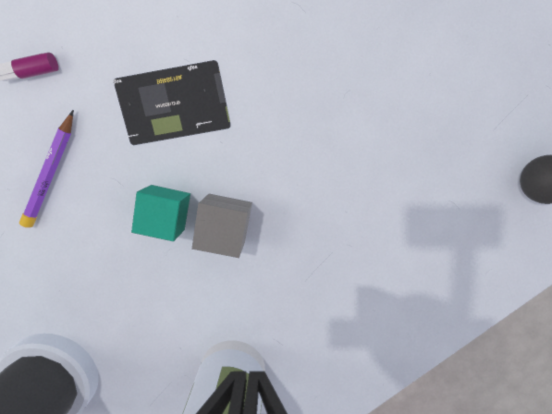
Depth to the plug at (27, 66), please. Tell me briefly.
Answer: Looks like 30.8cm.
Depth to the block at (160, 213), please. Tell me briefly.
Answer: Looks like 30.8cm.
Depth to the cube at (221, 225), please. Tell me briefly.
Answer: Looks like 30.4cm.
Depth to the ball at (549, 179), please. Tell me briefly.
Answer: Looks like 28.7cm.
